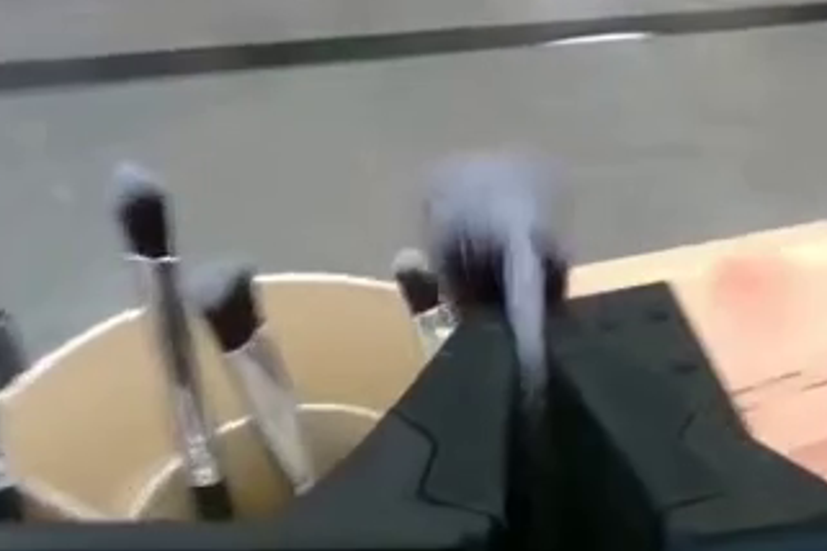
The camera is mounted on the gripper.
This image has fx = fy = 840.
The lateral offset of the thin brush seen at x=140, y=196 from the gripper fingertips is 5.3 centimeters left.
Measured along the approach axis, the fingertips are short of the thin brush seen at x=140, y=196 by 1.0 centimeters.
